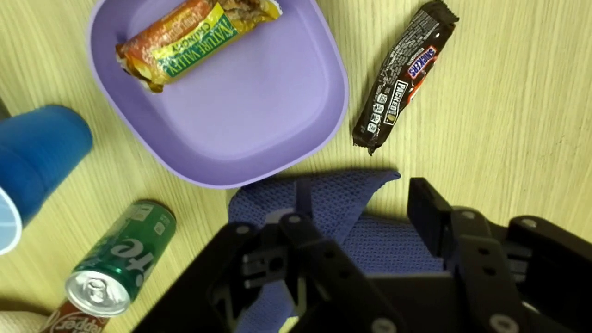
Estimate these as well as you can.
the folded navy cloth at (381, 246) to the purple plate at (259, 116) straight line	6.8 in
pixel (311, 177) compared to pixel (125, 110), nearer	pixel (125, 110)
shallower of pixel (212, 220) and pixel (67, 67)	pixel (67, 67)
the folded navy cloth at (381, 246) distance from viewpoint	13.1 in
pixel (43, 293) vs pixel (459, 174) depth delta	4.8 in
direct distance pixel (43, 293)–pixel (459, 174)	21.0 in
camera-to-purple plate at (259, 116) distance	12.2 in
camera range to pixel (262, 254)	4.6 in
